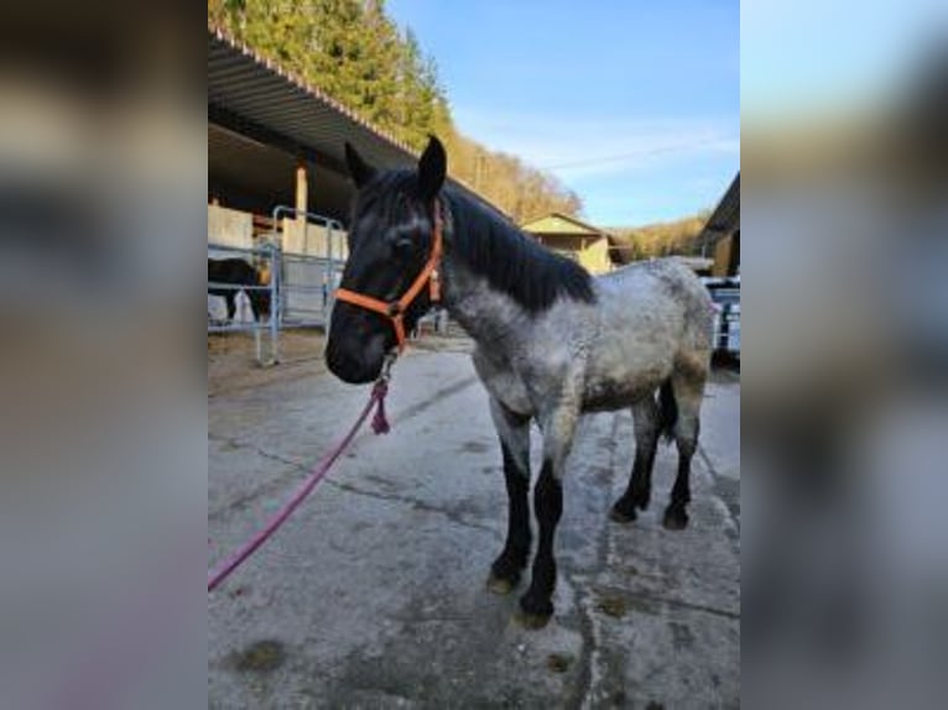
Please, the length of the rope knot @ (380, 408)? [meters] Roughly 0.17 m.
